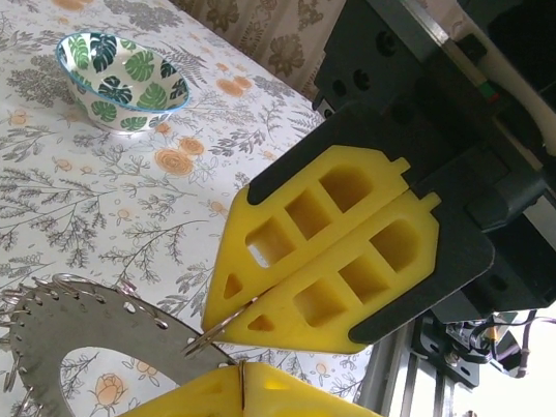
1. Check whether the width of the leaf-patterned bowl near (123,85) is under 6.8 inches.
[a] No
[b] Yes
[b] Yes
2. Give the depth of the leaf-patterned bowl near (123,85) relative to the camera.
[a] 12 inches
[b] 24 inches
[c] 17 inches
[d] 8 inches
[c] 17 inches
